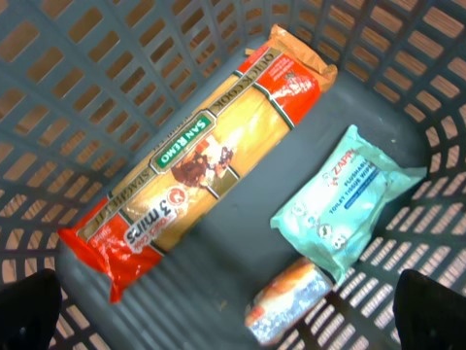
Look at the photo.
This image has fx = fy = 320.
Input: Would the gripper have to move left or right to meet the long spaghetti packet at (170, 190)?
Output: left
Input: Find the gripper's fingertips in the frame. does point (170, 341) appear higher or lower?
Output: lower
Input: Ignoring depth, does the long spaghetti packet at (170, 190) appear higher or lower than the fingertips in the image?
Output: higher
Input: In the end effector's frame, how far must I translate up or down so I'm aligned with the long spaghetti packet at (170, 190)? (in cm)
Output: 7.5cm down
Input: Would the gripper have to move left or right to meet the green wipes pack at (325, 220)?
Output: right
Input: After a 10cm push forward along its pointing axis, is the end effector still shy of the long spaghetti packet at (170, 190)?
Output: yes
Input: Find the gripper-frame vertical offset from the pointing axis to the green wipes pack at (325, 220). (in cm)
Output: 9.1cm down
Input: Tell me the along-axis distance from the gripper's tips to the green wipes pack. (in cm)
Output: 17.1cm
